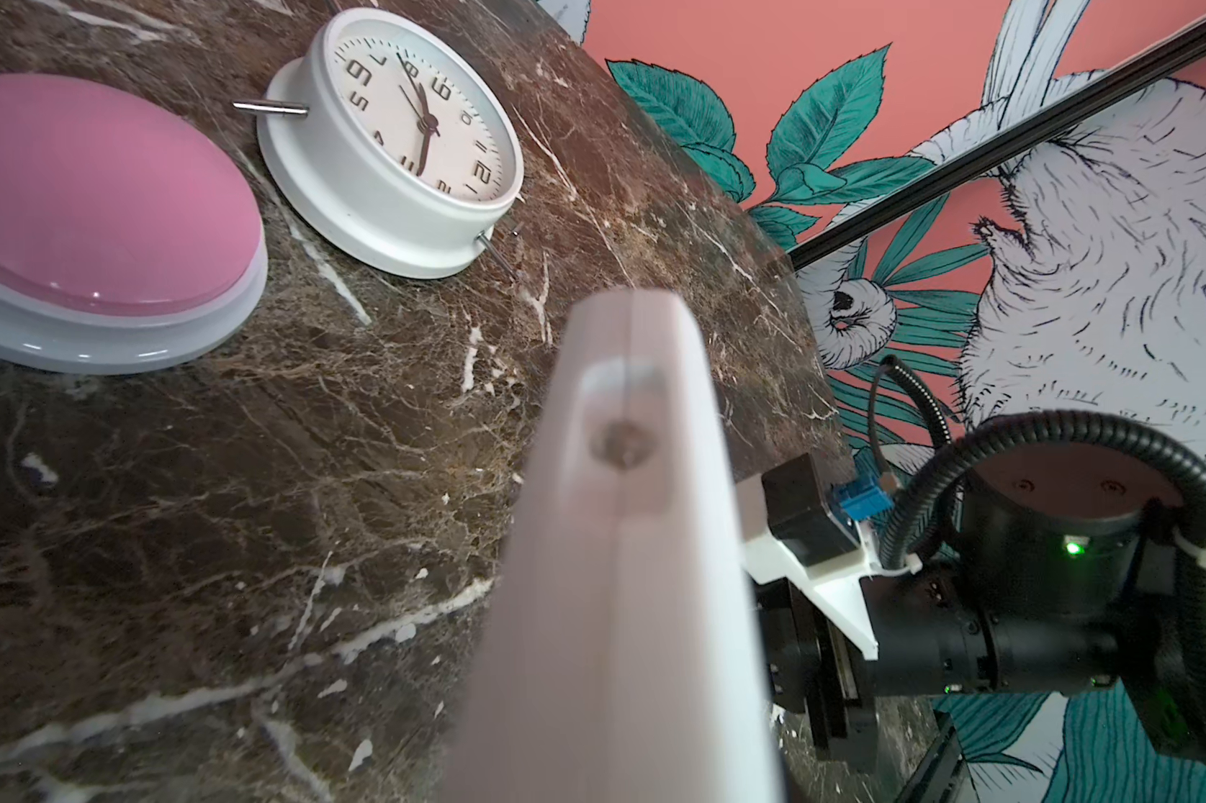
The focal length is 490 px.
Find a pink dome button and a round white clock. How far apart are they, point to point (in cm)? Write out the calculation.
Pink dome button: pixel (109, 204), depth ≈ 14.1 cm
Round white clock: pixel (397, 168), depth ≈ 20.2 cm
Difference across the image ≈ 6.2 cm
Depth difference = 20.2 − 14.1 = 6.1 cm
Straight-line distance = √(difference across the image² + depth difference²) = √(6.2² + 6.1²) = 8.7 cm
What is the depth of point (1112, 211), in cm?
69.3
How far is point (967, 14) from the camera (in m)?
0.62
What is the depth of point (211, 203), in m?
0.16
